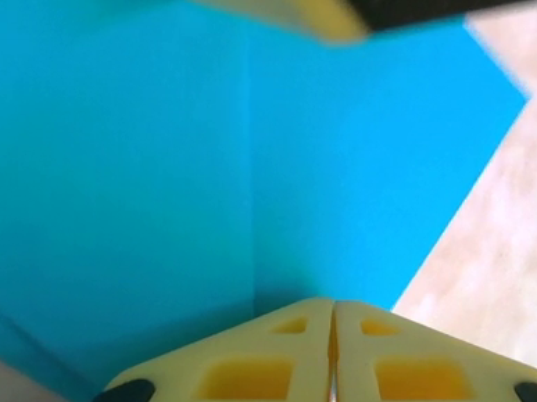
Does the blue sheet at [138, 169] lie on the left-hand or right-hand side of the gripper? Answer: left
